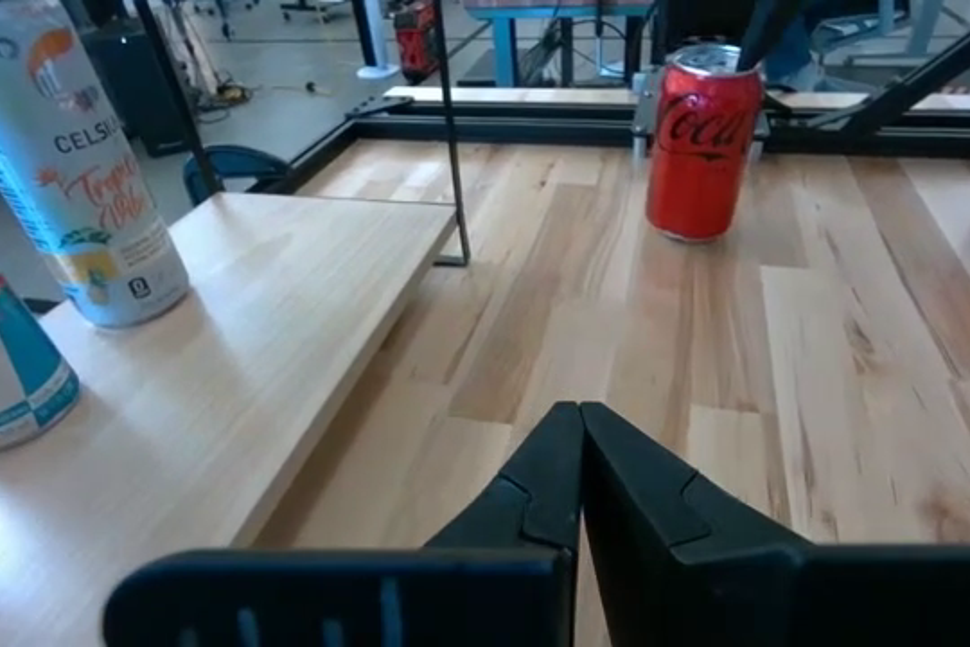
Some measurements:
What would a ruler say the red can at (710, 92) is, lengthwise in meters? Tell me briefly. Estimated 0.130 meters.
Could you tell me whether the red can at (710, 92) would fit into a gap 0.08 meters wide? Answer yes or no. Yes.
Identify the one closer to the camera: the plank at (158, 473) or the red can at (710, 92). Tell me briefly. The plank, I think.
